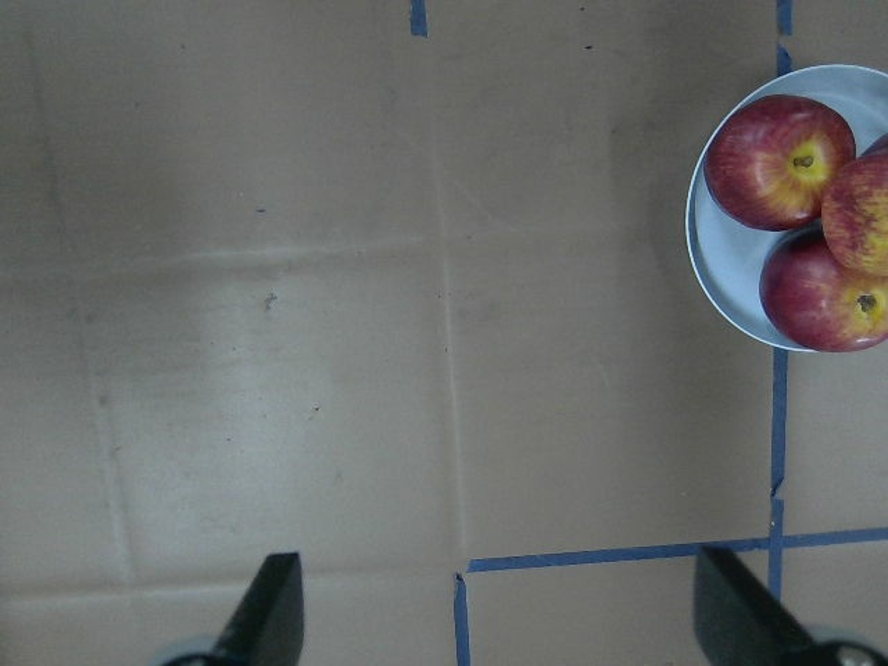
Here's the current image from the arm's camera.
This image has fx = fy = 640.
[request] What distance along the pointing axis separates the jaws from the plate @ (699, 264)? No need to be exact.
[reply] approx. 0.27m
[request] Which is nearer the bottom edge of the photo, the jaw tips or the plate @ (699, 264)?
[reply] the jaw tips
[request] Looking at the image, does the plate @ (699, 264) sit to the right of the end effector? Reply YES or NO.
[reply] YES
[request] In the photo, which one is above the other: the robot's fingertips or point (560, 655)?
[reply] the robot's fingertips
